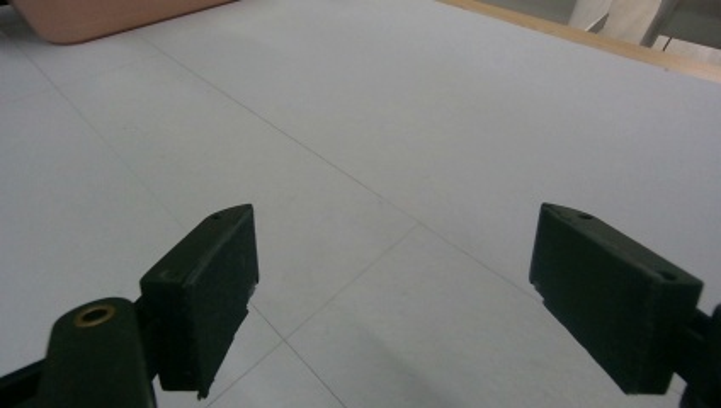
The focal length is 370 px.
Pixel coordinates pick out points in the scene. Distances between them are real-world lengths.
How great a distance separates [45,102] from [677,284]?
1.258 ft

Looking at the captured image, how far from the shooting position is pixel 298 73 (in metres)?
0.320

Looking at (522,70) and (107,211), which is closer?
(107,211)

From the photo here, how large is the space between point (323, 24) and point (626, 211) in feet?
1.085

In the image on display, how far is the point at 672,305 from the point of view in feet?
0.206

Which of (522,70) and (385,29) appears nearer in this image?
(522,70)

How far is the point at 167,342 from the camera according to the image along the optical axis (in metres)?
0.066

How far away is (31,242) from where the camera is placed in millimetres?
193

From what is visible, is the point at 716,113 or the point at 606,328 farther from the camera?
the point at 716,113

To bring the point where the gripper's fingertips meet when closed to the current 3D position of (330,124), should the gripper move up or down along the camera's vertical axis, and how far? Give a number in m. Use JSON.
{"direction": "up", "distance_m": 0.063}

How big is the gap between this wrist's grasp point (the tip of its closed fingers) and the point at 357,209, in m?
0.098

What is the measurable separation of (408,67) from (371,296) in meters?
0.231

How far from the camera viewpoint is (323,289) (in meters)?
0.175

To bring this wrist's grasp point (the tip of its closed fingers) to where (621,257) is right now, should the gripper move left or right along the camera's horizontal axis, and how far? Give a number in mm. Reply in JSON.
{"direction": "right", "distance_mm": 41}

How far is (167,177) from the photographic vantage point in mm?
228

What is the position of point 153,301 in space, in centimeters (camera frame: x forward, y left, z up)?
(6.5, 3.6, -1.7)

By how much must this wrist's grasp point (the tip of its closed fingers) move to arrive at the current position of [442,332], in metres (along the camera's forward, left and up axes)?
(0.048, -0.027, -0.049)

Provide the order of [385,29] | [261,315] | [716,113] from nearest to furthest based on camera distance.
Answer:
[261,315] → [716,113] → [385,29]

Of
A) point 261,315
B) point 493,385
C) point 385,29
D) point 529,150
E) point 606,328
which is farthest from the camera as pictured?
point 385,29

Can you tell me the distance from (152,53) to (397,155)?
0.264 m

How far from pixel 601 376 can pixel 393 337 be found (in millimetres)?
84

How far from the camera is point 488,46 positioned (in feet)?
1.178

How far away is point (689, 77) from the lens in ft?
1.051

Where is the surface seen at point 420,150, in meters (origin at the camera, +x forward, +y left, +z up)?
(0.248, -0.041, 0.035)

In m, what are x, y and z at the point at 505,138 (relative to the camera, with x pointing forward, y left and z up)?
(0.258, -0.102, 0.045)

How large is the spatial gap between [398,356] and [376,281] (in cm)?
3.7

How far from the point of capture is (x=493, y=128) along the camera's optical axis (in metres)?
0.266
